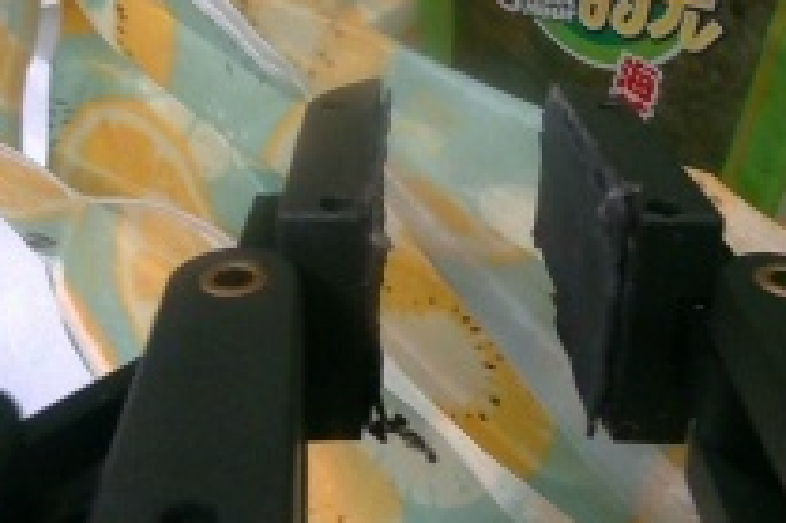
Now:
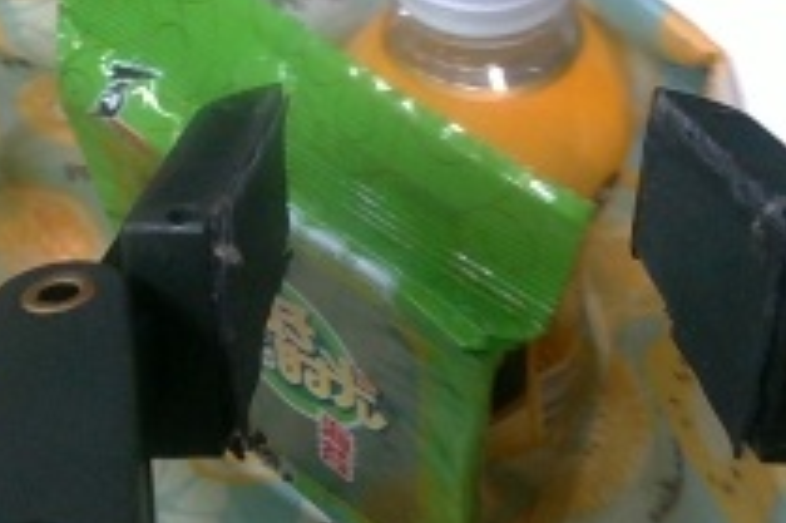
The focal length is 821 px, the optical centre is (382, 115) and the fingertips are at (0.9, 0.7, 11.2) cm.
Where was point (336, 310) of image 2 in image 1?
out of view
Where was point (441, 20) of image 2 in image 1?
out of view
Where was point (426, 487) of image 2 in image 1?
[766, 91]
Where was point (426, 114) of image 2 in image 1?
out of view
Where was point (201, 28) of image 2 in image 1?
out of view
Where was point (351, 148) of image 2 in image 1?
out of view
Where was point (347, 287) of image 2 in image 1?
out of view
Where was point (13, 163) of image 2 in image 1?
out of view
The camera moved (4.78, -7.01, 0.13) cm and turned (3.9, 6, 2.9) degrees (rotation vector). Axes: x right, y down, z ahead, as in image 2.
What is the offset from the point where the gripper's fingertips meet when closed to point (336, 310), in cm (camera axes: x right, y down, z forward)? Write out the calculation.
Match in image 1: out of view, so can't triangulate
Depth ≈ 14.8 cm
Right of the camera = (x − centre x) × depth / focal length = (336 − 382) × 14.8 / 821 = -0.8 cm
Down from the camera = (y − centre y) × depth / focal length = (310 − 115) × 14.8 / 821 = 3.5 cm
Offset = (right, down, depth) − fingertips = (-0.8, 3.5, 14.8) − (0.9, 0.7, 11.2) = (-1.7, 2.8, 3.6) cm
Between the fingers? no
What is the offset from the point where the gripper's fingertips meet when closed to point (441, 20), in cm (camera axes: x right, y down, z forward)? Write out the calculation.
Match in image 1: out of view, so can't triangulate
Depth ≈ 13.3 cm
Right of the camera = (x − centre x) × depth / focal length = (441 − 382) × 13.3 / 821 = 1.0 cm
Down from the camera = (y − centre y) × depth / focal length = (20 − 115) × 13.3 / 821 = -1.5 cm
Offset = (right, down, depth) − fingertips = (1.0, -1.5, 13.3) − (0.9, 0.7, 11.2) = (0.1, -2.2, 2.1) cm
Between the fingers? no
